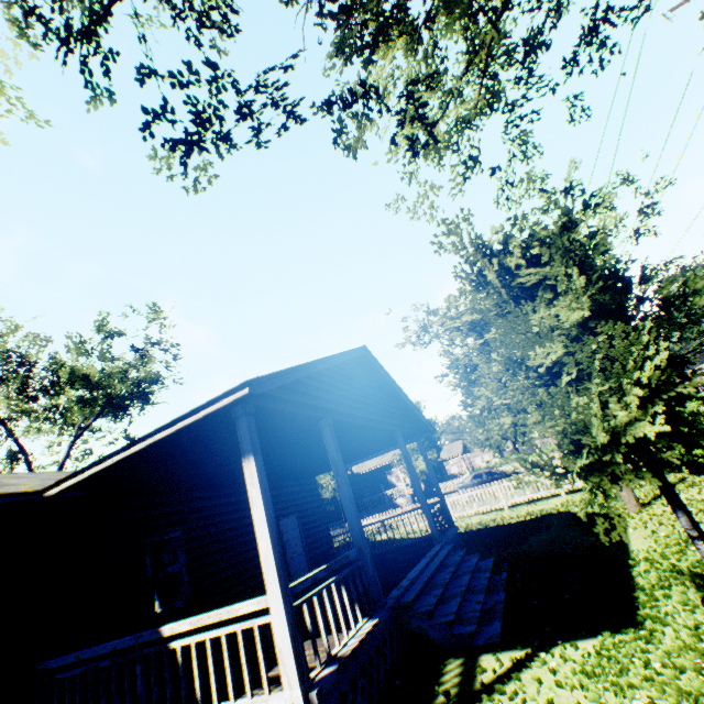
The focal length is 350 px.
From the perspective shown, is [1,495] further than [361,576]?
No

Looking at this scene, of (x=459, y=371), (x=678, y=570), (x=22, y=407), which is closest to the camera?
(x=678, y=570)

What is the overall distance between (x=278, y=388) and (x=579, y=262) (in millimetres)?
5173

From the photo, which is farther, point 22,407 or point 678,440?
point 22,407

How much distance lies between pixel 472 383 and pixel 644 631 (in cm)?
1703

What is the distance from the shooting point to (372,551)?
532 inches

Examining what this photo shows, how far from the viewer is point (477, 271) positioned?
6594 millimetres

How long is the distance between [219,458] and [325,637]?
4.04 metres

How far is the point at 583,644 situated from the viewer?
16.3ft

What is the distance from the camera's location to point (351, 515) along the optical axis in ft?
21.5

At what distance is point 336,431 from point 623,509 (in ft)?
32.5

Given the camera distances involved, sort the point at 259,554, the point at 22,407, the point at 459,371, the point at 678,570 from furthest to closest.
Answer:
1. the point at 22,407
2. the point at 459,371
3. the point at 259,554
4. the point at 678,570

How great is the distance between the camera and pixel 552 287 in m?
5.52

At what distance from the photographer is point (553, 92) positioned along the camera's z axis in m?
3.15

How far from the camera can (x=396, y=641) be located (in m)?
6.46

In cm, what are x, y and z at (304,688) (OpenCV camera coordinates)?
(-52, 366, 384)

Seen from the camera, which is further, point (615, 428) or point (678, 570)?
point (678, 570)

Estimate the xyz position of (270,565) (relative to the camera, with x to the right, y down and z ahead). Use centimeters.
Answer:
(-100, 261, 430)

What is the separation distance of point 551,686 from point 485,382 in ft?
53.6

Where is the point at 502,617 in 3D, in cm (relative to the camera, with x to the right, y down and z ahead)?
(270, 478, 633)

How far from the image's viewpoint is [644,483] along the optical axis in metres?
14.4

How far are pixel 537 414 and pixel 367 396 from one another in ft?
19.6

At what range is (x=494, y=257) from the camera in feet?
20.3
